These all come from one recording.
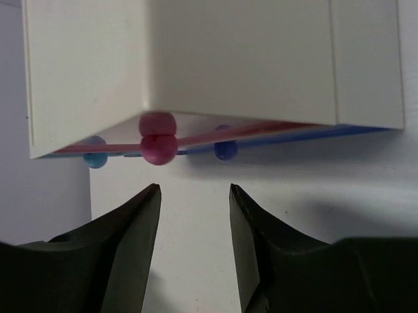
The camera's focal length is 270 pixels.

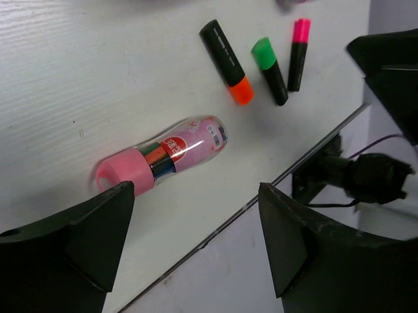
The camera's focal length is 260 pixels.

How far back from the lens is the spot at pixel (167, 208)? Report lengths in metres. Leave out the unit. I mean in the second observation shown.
0.300
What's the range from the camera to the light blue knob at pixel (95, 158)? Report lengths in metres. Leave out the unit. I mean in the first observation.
0.219
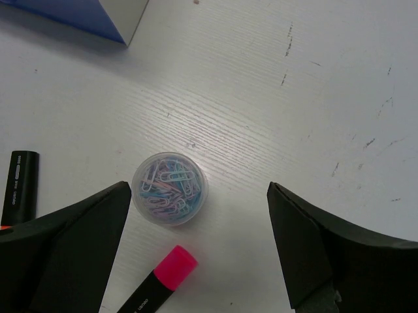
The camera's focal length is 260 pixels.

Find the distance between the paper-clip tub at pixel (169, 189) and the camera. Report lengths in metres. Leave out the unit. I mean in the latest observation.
0.205
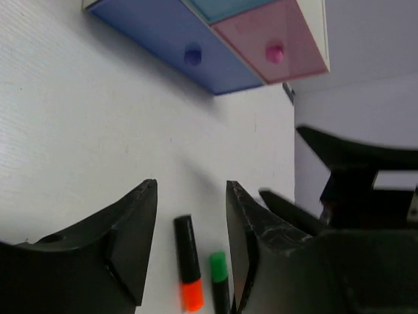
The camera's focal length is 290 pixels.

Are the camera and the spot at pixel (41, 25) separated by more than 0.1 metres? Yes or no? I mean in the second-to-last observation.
yes
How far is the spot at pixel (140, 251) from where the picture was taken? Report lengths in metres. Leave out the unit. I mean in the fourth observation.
0.106
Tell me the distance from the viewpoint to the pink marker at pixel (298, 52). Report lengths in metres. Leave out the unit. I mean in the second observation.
0.386
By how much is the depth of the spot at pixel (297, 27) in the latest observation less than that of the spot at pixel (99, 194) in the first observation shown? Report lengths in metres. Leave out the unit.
0.350
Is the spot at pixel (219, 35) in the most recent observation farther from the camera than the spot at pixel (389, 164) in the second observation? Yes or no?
no
